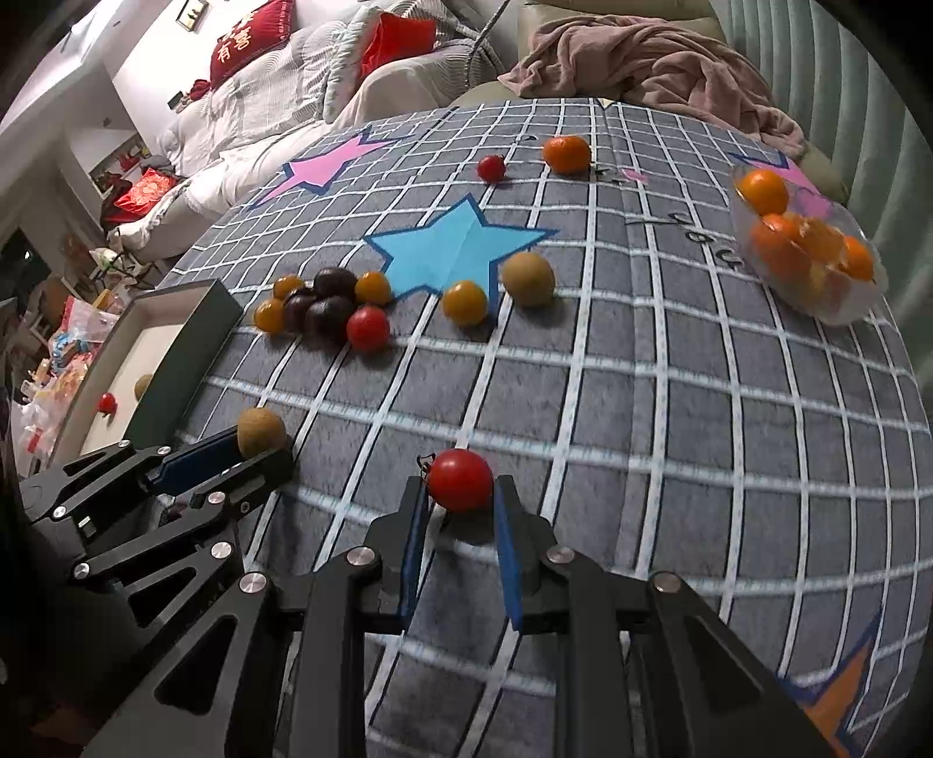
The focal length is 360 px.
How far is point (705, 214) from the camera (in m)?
0.19
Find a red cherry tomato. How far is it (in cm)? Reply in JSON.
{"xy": [458, 474], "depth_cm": 11.4}
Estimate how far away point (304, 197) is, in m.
0.32
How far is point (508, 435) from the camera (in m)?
0.14
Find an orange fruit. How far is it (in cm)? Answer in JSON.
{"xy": [568, 154], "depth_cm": 21.6}
